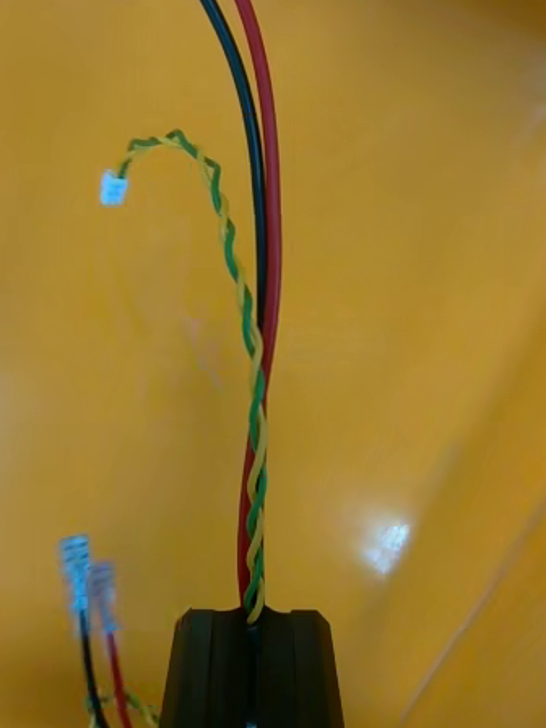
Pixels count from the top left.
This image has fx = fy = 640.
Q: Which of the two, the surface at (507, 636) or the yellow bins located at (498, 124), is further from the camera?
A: The surface at (507, 636).
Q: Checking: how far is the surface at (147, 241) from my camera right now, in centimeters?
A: 18.1 centimeters.
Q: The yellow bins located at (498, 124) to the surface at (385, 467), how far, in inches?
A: 4.5 inches.
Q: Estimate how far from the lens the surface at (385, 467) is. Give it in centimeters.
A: 22.2 centimeters.
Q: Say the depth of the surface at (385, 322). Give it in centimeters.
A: 20.1 centimeters.
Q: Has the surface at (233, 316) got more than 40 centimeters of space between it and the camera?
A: No.
